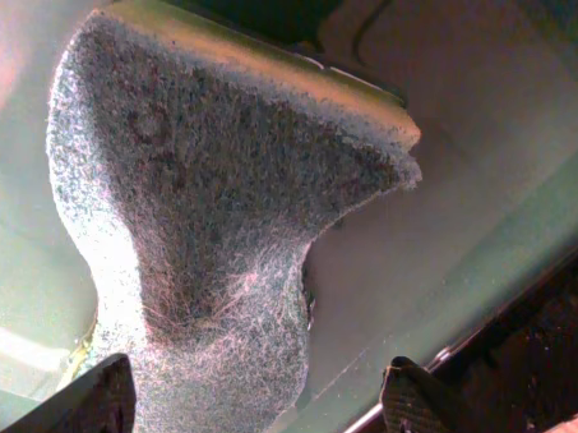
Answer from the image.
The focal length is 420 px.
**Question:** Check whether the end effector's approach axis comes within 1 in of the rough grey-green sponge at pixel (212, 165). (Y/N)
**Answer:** N.

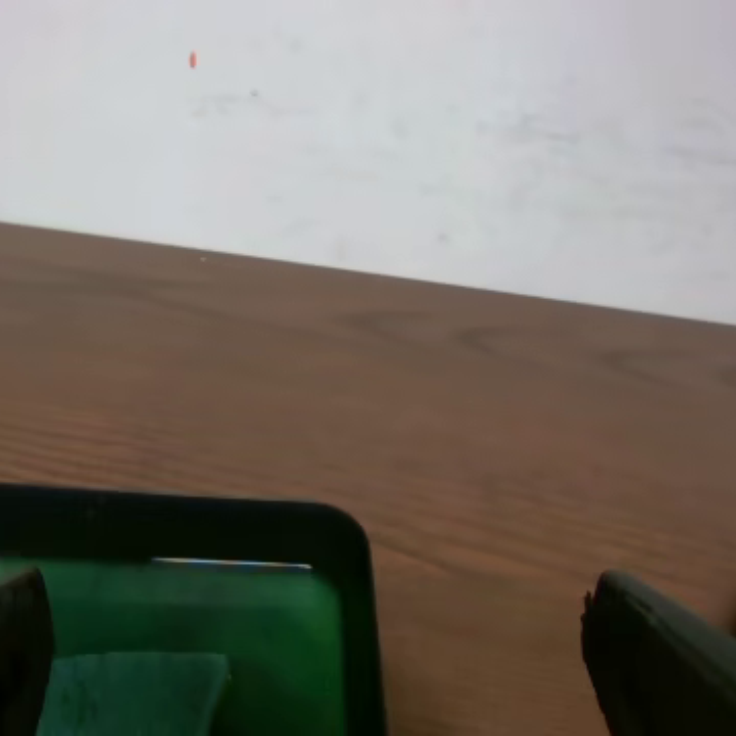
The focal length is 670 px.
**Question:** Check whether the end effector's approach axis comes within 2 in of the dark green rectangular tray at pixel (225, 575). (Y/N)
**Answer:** N.

